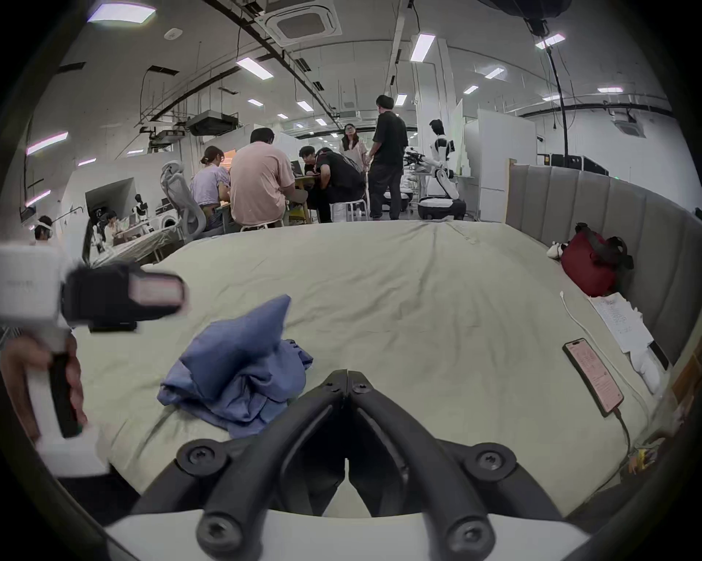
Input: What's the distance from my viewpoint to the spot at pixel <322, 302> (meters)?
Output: Approximately 0.42 m.
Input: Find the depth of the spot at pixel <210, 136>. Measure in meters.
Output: Somewhere near 4.74 m.
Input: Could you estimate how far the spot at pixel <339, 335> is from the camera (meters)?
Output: Close to 0.34 m.
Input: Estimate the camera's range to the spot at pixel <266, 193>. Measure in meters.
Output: Somewhere near 1.33 m.
